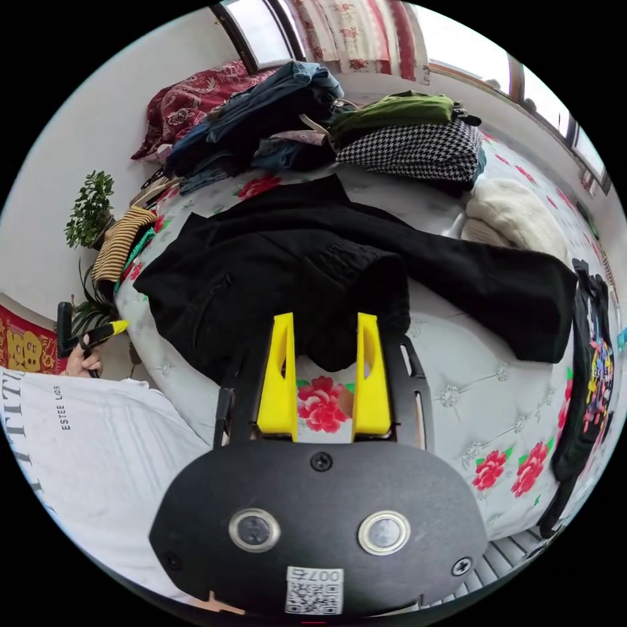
[request] In this picture, how far from the camera is pixel <191, 405>? I need it in metres.
[reply] 0.275 metres
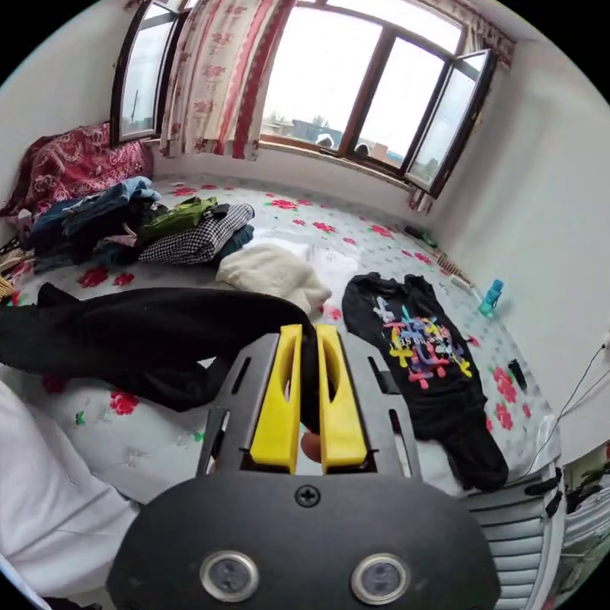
[request] In this picture, how far from the camera is pixel <356, 154>? I need it in metres.
[reply] 1.677 metres
